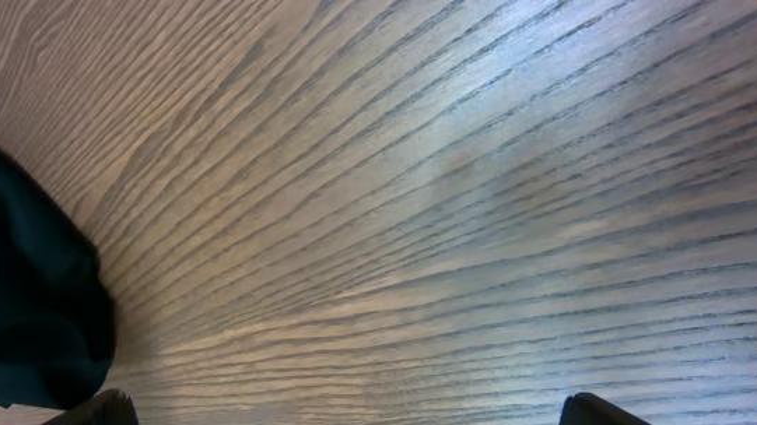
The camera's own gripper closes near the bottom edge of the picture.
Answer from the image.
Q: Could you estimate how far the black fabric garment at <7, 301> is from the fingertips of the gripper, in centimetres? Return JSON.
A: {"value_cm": 34}
